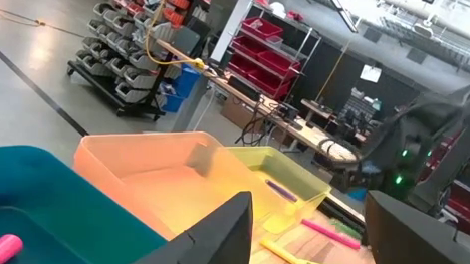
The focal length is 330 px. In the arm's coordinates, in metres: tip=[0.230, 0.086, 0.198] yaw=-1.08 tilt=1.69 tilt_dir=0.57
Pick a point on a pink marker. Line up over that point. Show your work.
Pink marker: pixel (5, 248)
Spot straight below the gripper: below the picture
Error right in the picture ≈ -0.152 m
Error up in the picture ≈ 0.129 m
Picture right, in the arm's axes = (cos(yaw), sin(yaw)) = (cos(-1.08), sin(-1.08)) = (0.471, -0.882)
Picture up, in the arm's axes = (-sin(yaw), cos(yaw)) = (0.882, 0.471)
Move = error right × picture right + error up × picture up = -0.152 × (0.471, -0.882) + 0.129 × (0.882, 0.471) = (0.042, 0.195) m
New position = tip + move = (0.230, 0.086) + (0.042, 0.195) = (0.272, 0.281) m
Distance to move = √(0.042² + 0.195²) = 0.199 m
Lined up to begin with (within 0.02 m)? 0.199 ≥ 0.02, so no
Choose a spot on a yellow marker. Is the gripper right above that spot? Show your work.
Yellow marker: pixel (266, 243)
Spot straight below the gripper: below the picture
Error right in the picture ≈ 0.073 m
Error up in the picture ≈ 0.362 m
Picture right, in the arm's axes = (cos(yaw), sin(yaw)) = (cos(-1.08), sin(-1.08)) = (0.471, -0.882)
Picture up, in the arm's axes = (-sin(yaw), cos(yaw)) = (0.882, 0.471)
Move = error right × picture right + error up × picture up = 0.073 × (0.471, -0.882) + 0.362 × (0.882, 0.471) = (0.354, 0.106) m
New position = tip + move = (0.230, 0.086) + (0.354, 0.106) = (0.584, 0.192) m
Distance to move = √(0.354² + 0.106²) = 0.370 m
Lined up (within 0.02 m)? 0.370 ≥ 0.02, so no
